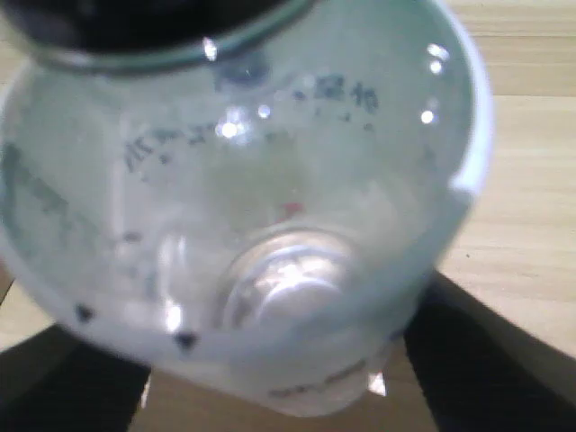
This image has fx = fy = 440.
lens-to-spot at pixel (535, 343) distance: 0.083 meters
depth to the spot at pixel (172, 400): 0.182 meters
the spot at pixel (445, 396) z distance from camera: 0.098 meters
camera depth of the spot at pixel (522, 40): 0.239 meters
farther object (the spot at pixel (499, 385) | the spot at pixel (377, 373)): the spot at pixel (377, 373)
direct distance the spot at pixel (522, 40)–the spot at pixel (535, 343): 0.208 meters
the spot at pixel (552, 356) depth (from camera): 0.078 meters
